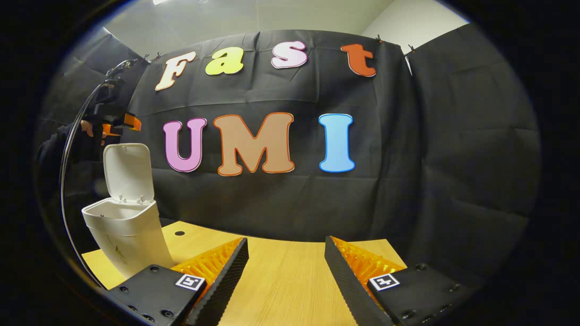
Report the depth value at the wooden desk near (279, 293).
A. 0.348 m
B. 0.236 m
A.
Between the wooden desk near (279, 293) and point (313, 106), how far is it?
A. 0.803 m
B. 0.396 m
A.
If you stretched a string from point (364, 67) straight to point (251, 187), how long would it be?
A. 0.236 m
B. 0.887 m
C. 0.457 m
B.
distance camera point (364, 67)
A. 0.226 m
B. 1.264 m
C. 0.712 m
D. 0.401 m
C.
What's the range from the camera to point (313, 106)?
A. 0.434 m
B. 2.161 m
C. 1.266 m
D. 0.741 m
D.
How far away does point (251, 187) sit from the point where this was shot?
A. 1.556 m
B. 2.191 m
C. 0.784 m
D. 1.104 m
C.
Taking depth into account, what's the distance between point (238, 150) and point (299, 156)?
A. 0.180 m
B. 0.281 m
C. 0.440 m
B.
